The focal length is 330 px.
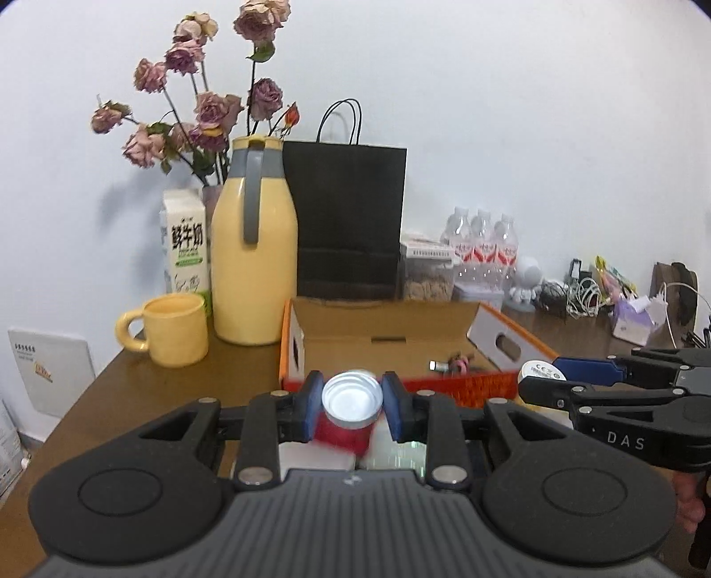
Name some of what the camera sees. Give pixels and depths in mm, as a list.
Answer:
- small red can (349, 415): 134 mm
- yellow jug (254, 248): 442 mm
- yellow mug (176, 329): 388 mm
- black paper bag (349, 218): 596 mm
- open cardboard box (381, 324): 526 mm
- brown table (147, 391): 339 mm

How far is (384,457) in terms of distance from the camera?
239 mm

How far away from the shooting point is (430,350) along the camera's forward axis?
20.33 inches

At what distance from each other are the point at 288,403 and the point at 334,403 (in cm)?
3.6

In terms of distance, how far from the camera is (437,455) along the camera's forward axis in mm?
67

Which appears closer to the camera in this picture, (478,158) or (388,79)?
(388,79)

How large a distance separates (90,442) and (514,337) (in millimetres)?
553

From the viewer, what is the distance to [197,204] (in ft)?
1.705

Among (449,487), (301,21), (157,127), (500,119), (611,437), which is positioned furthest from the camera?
(500,119)

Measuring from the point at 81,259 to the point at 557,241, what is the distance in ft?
4.162

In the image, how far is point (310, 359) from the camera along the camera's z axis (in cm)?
45.9

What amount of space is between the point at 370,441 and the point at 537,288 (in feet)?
2.318

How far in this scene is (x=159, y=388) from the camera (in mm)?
351

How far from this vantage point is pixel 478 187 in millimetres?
711

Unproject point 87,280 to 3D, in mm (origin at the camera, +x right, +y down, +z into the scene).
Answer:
(-694, -43, 657)

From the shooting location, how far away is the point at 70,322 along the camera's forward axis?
2.234 feet

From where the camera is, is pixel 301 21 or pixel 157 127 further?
pixel 301 21

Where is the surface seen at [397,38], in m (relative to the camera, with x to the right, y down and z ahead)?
(0.099, -0.583, 0.578)
